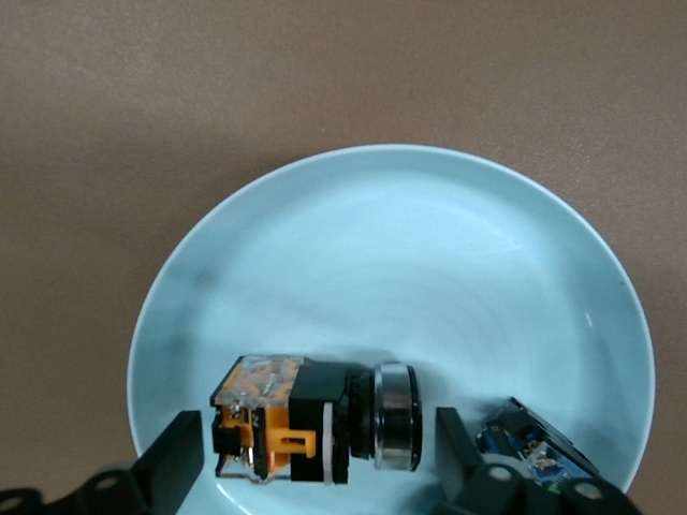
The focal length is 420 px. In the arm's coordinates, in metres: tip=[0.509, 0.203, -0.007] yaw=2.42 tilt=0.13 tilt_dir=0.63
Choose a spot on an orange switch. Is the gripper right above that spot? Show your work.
Orange switch: pixel (317, 423)
Going straight down, the gripper lands at: (320, 419)
Error right in the image: about 0.003 m
Error up in the image: about 0.020 m
Image right, in the arm's axes = (cos(yaw), sin(yaw)) = (cos(2.42), sin(2.42)) = (-0.751, 0.661)
Image up, in the arm's axes = (-sin(yaw), cos(yaw)) = (-0.661, -0.751)
Move = error right * image right + error up * image up = 0.003 * (-0.751, 0.661) + 0.020 * (-0.661, -0.751) = (-0.015, -0.013) m
Target = tip + move = (0.509, 0.203) + (-0.015, -0.013) = (0.494, 0.190) m
Distance to move = sqrt((-0.015)^2 + (-0.013)^2) = 0.01985 m
Lined up (within 0.02 m)? 0.01985 < 0.02, so yes
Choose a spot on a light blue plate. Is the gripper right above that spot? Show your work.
Light blue plate: pixel (429, 279)
Going straight down, the gripper lands at: (320, 419)
Error right in the image: about 0.043 m
Error up in the image: about 0.055 m
Image right, in the arm's axes = (cos(yaw), sin(yaw)) = (cos(2.42), sin(2.42)) = (-0.751, 0.661)
Image up, in the arm's axes = (-sin(yaw), cos(yaw)) = (-0.661, -0.751)
Move = error right * image right + error up * image up = 0.043 * (-0.751, 0.661) + 0.055 * (-0.661, -0.751) = (-0.069, -0.013) m
Target = tip + move = (0.509, 0.203) + (-0.069, -0.013) = (0.440, 0.190) m
Distance to move = sqrt((-0.069)^2 + (-0.013)^2) = 0.070 m
Lined up (within 0.02 m)? 0.070 >= 0.02, so no
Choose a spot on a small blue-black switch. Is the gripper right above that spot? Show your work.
Small blue-black switch: pixel (530, 451)
Going straight down, the gripper lands at: (320, 419)
Error right in the image: about 0.075 m
Error up in the image: about -0.001 m
Image right, in the arm's axes = (cos(yaw), sin(yaw)) = (cos(2.42), sin(2.42)) = (-0.751, 0.661)
Image up, in the arm's axes = (-sin(yaw), cos(yaw)) = (-0.661, -0.751)
Move = error right * image right + error up * image up = 0.075 * (-0.751, 0.661) + (-0.001) * (-0.661, -0.751) = (-0.056, 0.050) m
Target = tip + move = (0.509, 0.203) + (-0.056, 0.050) = (0.453, 0.253) m
Distance to move = sqrt((-0.056)^2 + 0.050^2) = 0.075 m
Lined up (within 0.02 m)? 0.075 >= 0.02, so no
